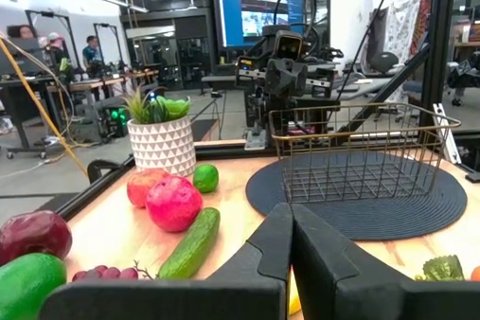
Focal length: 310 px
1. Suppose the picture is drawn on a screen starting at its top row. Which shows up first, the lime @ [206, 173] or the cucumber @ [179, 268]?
the lime
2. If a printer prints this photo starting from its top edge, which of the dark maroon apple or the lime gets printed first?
the lime
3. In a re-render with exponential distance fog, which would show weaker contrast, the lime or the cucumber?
the lime
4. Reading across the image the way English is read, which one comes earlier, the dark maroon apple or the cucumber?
the dark maroon apple
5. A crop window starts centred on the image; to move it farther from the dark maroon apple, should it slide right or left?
right
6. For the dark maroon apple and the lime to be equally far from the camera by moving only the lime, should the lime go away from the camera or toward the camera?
toward the camera
